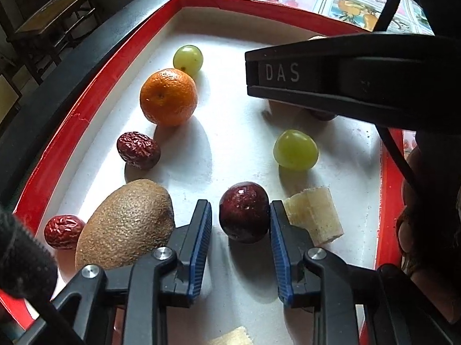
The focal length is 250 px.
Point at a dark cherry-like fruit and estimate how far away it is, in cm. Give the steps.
Location: (244, 211)
Opposite edges: (219, 212), (270, 212)
Span in pixels = 270 - 219 = 51 px
Physical span: about 2.4 cm
Depth = focal length * physical span / span in pixels = 250 * 2.4 / 51 = 11.8 cm
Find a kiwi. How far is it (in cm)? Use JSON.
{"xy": [126, 226], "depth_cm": 8.9}
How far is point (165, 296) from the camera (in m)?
0.07
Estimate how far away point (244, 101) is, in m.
0.17
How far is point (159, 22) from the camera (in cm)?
19.8
